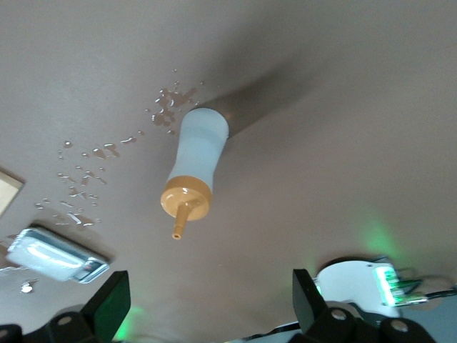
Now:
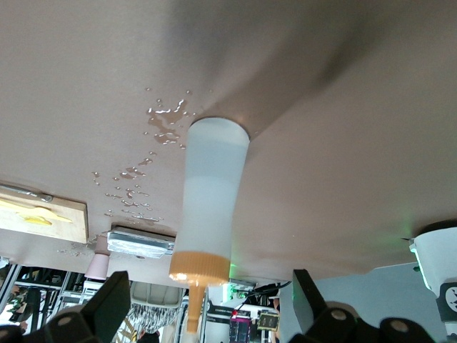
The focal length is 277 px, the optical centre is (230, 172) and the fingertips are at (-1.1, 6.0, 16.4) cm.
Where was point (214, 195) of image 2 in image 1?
[207, 151]
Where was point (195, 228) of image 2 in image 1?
[192, 164]
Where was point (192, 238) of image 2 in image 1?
[187, 170]
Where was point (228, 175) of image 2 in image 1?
[216, 146]
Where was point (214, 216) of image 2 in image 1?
[206, 163]
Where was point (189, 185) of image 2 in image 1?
[188, 141]
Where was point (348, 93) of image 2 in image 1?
[303, 114]
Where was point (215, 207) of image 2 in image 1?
[207, 158]
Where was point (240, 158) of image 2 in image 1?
[220, 146]
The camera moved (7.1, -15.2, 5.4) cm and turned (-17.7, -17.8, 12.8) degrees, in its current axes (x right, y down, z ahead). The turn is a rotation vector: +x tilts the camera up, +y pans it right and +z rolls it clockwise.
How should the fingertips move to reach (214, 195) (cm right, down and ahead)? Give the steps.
Match in image 1: (207, 151)
Lens distortion: small
Without the rotation = (207, 151) rotated by (17.7, 17.8, -12.8) degrees = (281, 55)
Parallax in y = 55 - 195 = -140 px
Pixels from centre = 55 - 172 = -117 px
Depth = (focal length * move down - pixels from centre * move ahead) / parallax = (277 * (-15.2) - (-117) * 5.4) / (-140) = (-4210.4 - (-631.8)) / (-140) = -3578.6 / (-140) = 25.6 cm
Right of the camera = (x - centre x) * depth / focal length = (214 - 230) * 25.6 / 277 = -1.5 cm
Down from the camera = (y - centre y) * depth / focal length = (195 - 172) * 25.6 / 277 = 2.1 cm
From the fingertips = (right, down, depth) - fingertips = (-1.5, 2.1, 25.6) - (-1.1, 6.0, 16.4) = (-0.4, -3.9, 9.2) cm
Between the fingers? no
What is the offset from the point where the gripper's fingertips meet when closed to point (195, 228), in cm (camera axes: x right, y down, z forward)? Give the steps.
Match in image 1: (192, 164)
Lens distortion: small
Without the rotation = (192, 164) rotated by (17.7, 17.8, -12.8) degrees = (268, 74)
Parallax in y = 74 - 228 = -154 px
Pixels from centre = 74 - 172 = -98 px
Depth = (focal length * move down - pixels from centre * move ahead) / parallax = (277 * (-15.2) - (-98) * 5.4) / (-154) = (-4210.4 - (-529.2)) / (-154) = -3681.2 / (-154) = 23.9 cm
Right of the camera = (x - centre x) * depth / focal length = (195 - 230) * 23.9 / 277 = -3.0 cm
Down from the camera = (y - centre y) * depth / focal length = (228 - 172) * 23.9 / 277 = 4.8 cm
From the fingertips = (right, down, depth) - fingertips = (-3.0, 4.8, 23.9) - (-1.1, 6.0, 16.4) = (-1.9, -1.2, 7.5) cm
Between the fingers? no
